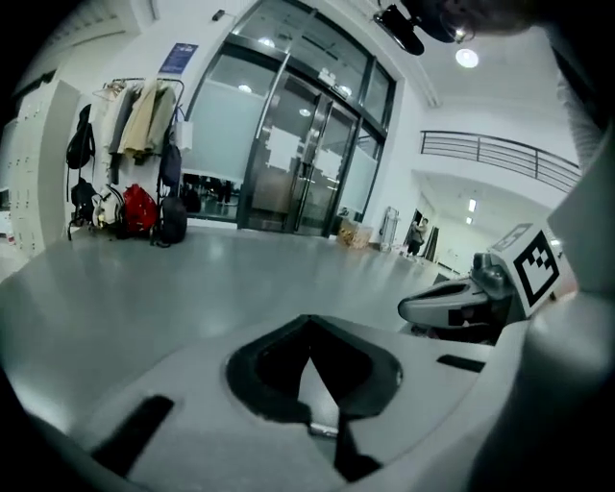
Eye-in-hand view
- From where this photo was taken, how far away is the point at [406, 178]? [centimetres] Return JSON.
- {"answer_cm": 338.4}
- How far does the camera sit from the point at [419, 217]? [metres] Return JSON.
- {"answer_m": 5.156}
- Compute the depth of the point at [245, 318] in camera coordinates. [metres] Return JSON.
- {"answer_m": 0.674}
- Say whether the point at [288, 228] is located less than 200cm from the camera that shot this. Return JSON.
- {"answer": false}
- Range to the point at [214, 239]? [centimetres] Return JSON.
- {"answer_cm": 144.9}
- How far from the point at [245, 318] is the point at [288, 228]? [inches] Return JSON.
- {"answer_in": 76.5}
